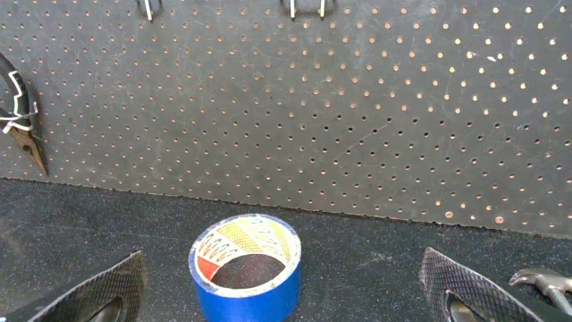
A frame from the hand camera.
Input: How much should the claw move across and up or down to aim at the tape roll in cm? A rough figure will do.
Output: left by 4 cm / down by 15 cm
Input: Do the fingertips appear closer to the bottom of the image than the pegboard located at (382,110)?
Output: yep
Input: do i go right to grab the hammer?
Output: yep
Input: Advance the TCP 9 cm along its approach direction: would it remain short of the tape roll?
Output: yep
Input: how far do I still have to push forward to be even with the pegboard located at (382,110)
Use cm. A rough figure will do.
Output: ~21 cm
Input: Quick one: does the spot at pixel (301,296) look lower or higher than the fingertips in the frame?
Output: lower
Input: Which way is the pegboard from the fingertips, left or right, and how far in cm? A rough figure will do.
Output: right by 9 cm
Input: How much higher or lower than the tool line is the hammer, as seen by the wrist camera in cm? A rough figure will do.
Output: down by 13 cm
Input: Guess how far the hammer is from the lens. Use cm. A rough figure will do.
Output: ~25 cm
